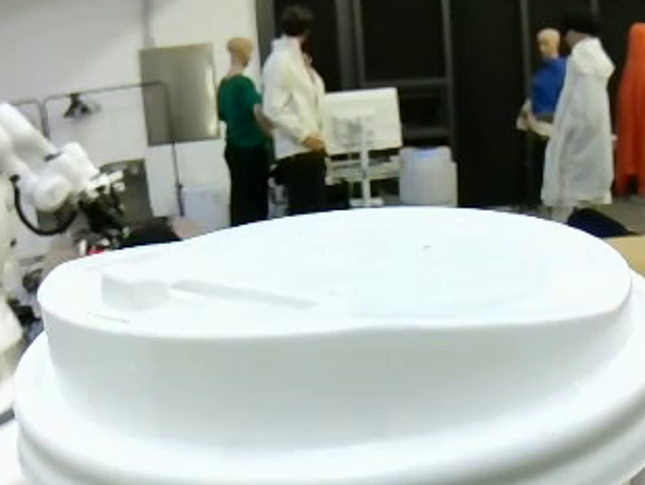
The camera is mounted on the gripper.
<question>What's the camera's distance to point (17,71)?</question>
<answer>It's roughly 577.2 cm from the lens.</answer>
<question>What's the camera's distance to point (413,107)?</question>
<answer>It's roughly 678.5 cm from the lens.</answer>
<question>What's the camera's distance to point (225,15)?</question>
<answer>It's roughly 621.2 cm from the lens.</answer>
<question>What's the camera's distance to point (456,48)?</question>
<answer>It's roughly 680.2 cm from the lens.</answer>
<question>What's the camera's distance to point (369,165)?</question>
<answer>It's roughly 548.2 cm from the lens.</answer>
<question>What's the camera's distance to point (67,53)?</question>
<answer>It's roughly 587.4 cm from the lens.</answer>
